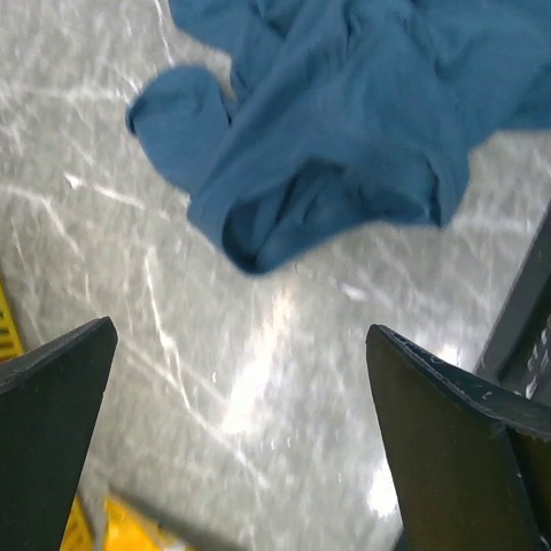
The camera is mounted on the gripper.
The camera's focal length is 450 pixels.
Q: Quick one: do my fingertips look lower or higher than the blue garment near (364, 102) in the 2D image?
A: lower
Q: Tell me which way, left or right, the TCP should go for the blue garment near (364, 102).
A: right
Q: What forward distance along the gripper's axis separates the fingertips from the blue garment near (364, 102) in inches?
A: approximately 7.0 inches
